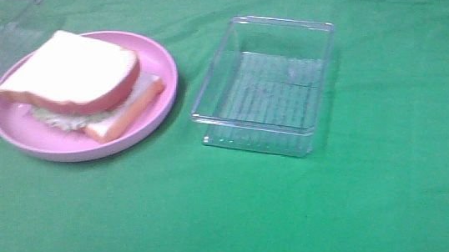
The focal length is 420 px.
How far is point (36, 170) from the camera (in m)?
0.446
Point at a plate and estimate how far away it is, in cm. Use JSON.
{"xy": [39, 140], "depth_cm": 45.8}
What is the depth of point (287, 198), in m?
0.423
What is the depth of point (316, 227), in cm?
40.2
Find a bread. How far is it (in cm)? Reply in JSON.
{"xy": [78, 75], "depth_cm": 46.0}
